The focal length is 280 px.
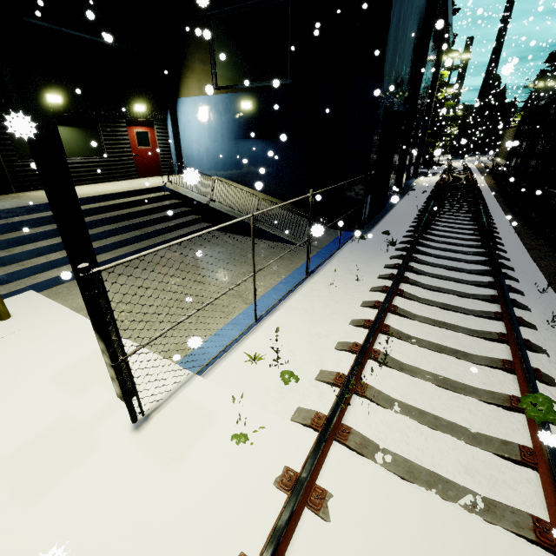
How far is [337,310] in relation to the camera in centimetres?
577

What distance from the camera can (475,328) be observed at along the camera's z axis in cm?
512

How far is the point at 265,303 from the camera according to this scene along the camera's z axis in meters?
6.01

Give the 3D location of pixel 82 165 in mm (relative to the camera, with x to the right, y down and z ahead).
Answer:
(-7821, -4512, 11148)

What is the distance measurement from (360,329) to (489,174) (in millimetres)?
34299

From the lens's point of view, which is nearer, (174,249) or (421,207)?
(174,249)

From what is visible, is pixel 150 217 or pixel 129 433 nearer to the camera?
pixel 129 433

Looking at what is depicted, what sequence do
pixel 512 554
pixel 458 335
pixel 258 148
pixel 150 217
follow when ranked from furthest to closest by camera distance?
pixel 258 148 > pixel 150 217 > pixel 458 335 > pixel 512 554

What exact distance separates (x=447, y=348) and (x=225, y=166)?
12567 millimetres

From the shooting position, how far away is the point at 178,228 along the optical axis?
398 inches

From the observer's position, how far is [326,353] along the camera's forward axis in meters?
4.52

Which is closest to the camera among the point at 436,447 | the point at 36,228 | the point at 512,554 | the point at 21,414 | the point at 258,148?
the point at 512,554

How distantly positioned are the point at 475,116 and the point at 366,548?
103 metres

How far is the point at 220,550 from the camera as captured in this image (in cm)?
229

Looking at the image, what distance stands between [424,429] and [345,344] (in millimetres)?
1614

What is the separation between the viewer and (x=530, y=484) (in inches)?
109

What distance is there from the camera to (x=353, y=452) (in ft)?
10.0

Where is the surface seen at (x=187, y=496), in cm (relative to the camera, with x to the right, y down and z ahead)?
(-86, 207, 263)

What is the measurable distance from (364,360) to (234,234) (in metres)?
7.42

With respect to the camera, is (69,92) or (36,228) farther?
(69,92)

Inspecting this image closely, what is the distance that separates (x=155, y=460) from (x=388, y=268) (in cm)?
664

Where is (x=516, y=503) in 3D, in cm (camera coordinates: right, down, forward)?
(226, 213, 263)

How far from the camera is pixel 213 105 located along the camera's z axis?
1281 cm
